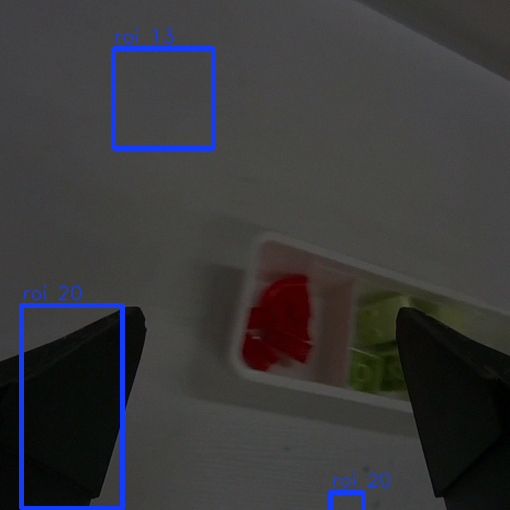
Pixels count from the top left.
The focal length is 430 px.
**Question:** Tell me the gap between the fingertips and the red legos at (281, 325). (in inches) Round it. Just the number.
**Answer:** 7

